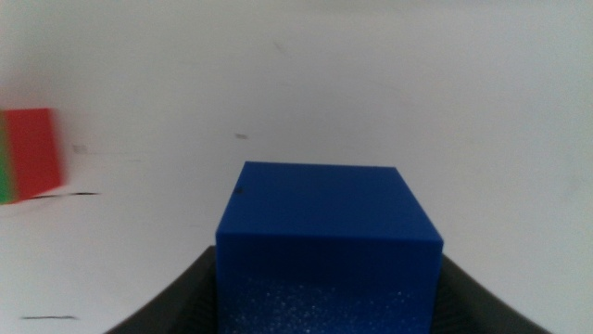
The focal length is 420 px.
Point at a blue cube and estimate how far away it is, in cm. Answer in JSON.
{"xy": [330, 241], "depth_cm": 10.2}
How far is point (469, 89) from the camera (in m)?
0.27
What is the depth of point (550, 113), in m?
0.27
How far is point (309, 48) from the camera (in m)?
0.27
